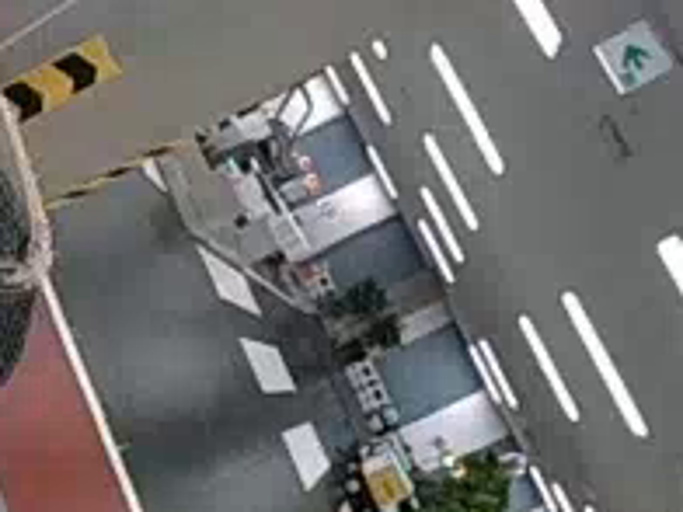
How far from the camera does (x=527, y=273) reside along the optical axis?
7484 millimetres

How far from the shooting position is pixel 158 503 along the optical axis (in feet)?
10.509

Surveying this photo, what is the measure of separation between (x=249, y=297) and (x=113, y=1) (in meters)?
6.235

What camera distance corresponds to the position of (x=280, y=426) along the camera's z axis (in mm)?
6655

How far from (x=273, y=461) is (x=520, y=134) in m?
3.063

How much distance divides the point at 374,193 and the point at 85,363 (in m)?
12.340

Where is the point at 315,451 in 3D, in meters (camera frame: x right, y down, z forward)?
(-0.280, 2.022, 7.788)

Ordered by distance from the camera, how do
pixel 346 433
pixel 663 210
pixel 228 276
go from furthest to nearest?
pixel 346 433 > pixel 228 276 > pixel 663 210

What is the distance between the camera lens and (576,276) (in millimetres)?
5981

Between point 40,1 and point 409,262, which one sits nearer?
point 40,1

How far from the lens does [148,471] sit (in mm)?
3285

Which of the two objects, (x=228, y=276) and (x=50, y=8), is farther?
(x=228, y=276)

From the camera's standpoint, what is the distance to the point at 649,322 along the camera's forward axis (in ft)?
15.947

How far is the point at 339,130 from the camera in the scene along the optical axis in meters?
15.341

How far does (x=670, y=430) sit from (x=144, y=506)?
3.982m

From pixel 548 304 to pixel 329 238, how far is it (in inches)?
328.40

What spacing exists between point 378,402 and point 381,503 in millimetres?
6313

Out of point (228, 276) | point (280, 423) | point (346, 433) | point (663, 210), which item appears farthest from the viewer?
point (346, 433)

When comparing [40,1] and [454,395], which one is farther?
[454,395]

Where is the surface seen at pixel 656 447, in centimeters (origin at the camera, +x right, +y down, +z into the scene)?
(243.6, 149.1, 598.8)

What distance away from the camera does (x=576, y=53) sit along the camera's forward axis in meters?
4.037

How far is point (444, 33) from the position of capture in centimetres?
632.6

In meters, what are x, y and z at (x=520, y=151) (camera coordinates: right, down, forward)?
(1.344, -0.788, 5.841)
